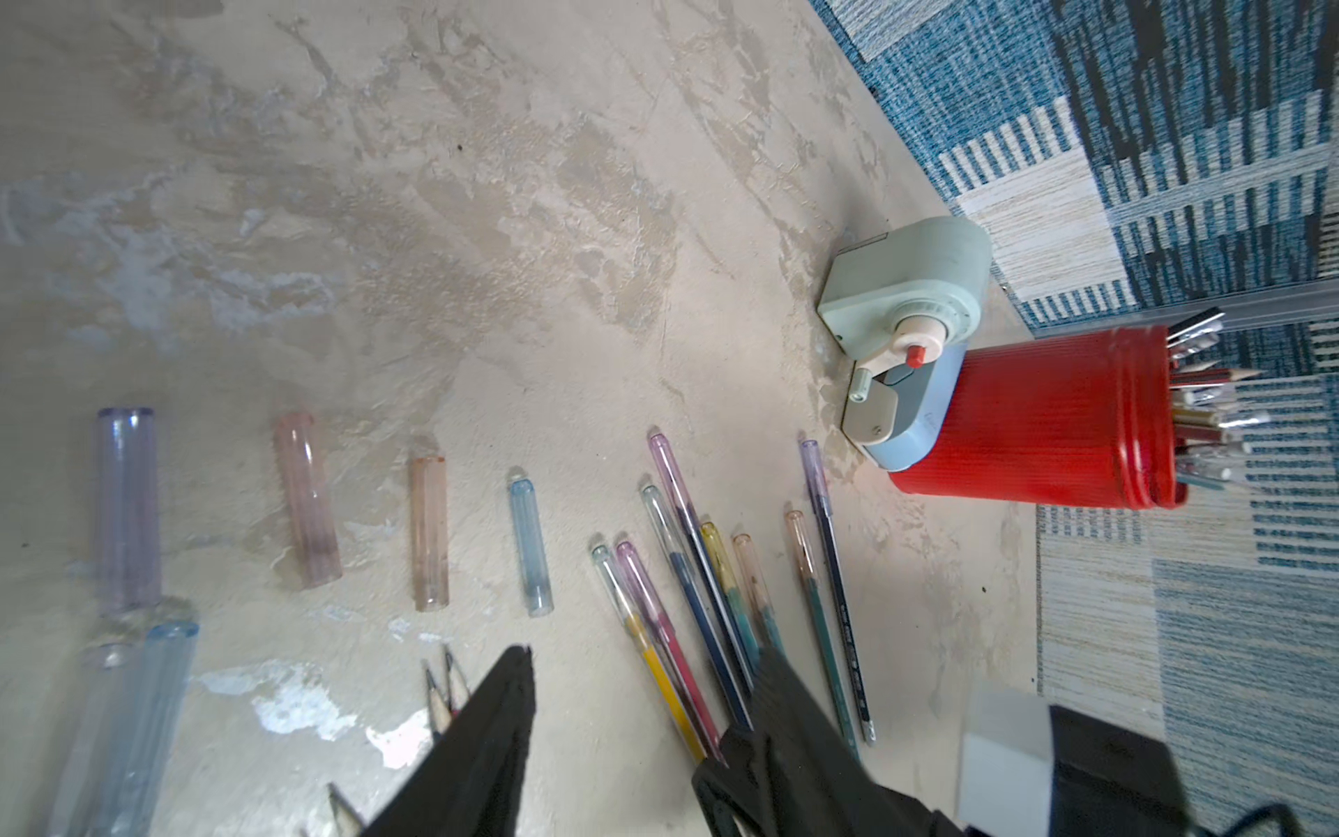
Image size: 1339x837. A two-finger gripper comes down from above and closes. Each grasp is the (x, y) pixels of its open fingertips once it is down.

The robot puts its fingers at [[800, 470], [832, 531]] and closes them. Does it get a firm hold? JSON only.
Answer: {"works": false, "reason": "slips"}

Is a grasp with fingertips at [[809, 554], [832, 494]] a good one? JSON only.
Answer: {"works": false, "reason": "slips"}

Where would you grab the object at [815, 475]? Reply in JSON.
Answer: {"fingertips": [[802, 536], [838, 511]]}

